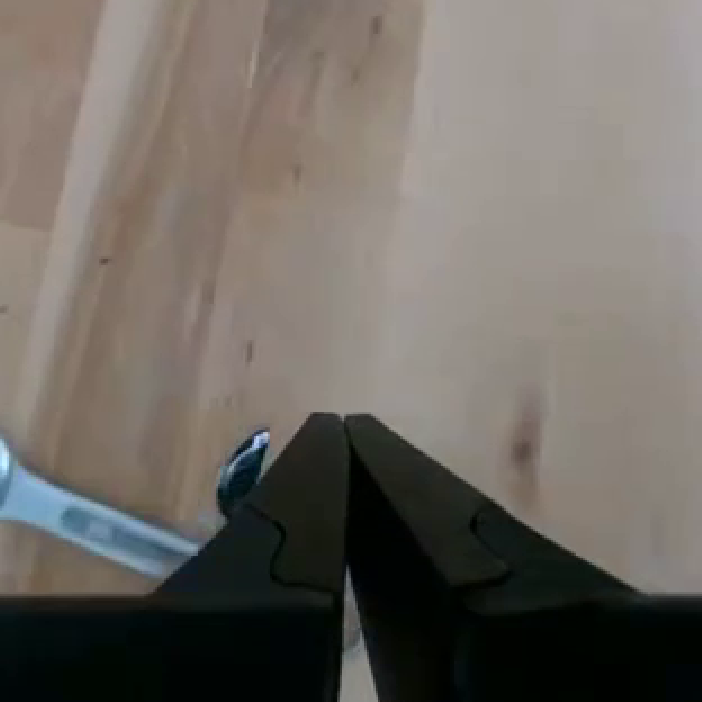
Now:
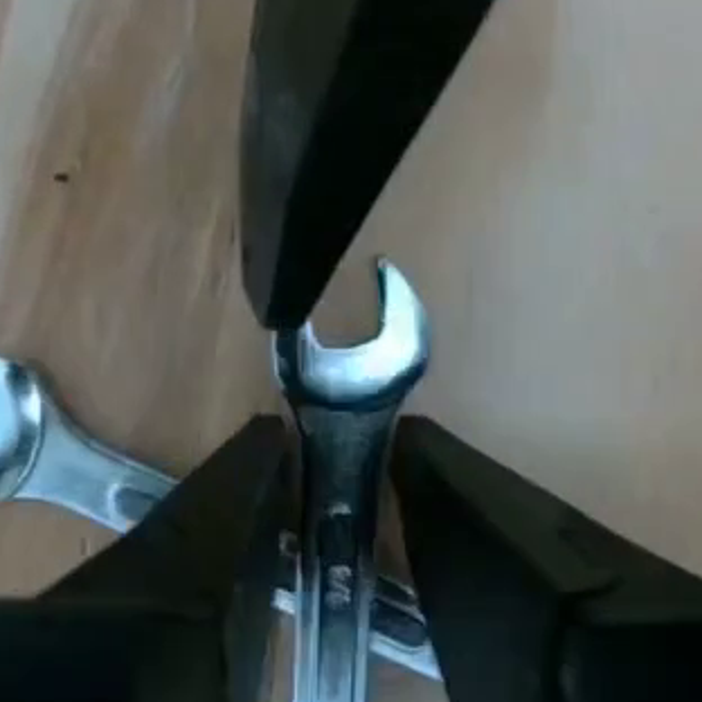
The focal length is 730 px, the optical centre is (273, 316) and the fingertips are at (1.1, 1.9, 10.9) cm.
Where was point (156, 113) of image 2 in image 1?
[164, 221]
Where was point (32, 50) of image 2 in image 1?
[85, 188]
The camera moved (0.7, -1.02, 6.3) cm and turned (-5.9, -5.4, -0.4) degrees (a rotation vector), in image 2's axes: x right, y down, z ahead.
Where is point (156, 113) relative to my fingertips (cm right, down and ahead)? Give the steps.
Match in image 1: (164, 221)
Lens distortion: small
Corrected for the turn = (164, 221) rotated by (5.9, 5.4, 0.4) degrees = (233, 144)
Shift in x = 233 - 156 = 77 px
Pixels from centre = 233 - 273 = -40 px
Depth = (focal length * move right - pixels from centre * move ahead) / shift = (730 * 0.7 - (-40) * 6.3) / 77 = (511 - (-252)) / 77 = 763 / 77 = 9.9 cm
Right of the camera = (x - centre x) * depth / focal length = (156 - 273) * 9.9 / 730 = -1.6 cm
Down from the camera = (y - centre y) * depth / focal length = (113 - 316) * 9.9 / 730 = -2.8 cm
Offset = (right, down, depth) - fingertips = (-1.6, -2.8, 9.9) - (1.1, 1.9, 10.9) = (-2.7, -4.7, -1.0) cm
If I closed now, would that point be between the fingertips? no
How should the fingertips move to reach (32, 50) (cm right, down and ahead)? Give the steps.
Match in image 1: (85, 188)
Lens distortion: small
Corrected for the turn = (85, 188) rotated by (5.9, 5.4, 0.4) degrees = (155, 111)
Shift in x = 155 - 32 = 123 px
Pixels from centre = 155 - 273 = -118 px
Depth = (focal length * move right - pixels from centre * move ahead) / shift = (730 * 0.7 - (-118) * 6.3) / 123 = (511 - (-743.4)) / 123 = 1254.4 / 123 = 10.2 cm
Right of the camera = (x - centre x) * depth / focal length = (32 - 273) * 10.2 / 730 = -3.4 cm
Down from the camera = (y - centre y) * depth / focal length = (50 - 316) * 10.2 / 730 = -3.7 cm
Offset = (right, down, depth) - fingertips = (-3.4, -3.7, 10.2) - (1.1, 1.9, 10.9) = (-4.5, -5.6, -0.7) cm
If I closed now, would that point be between the fingertips? no
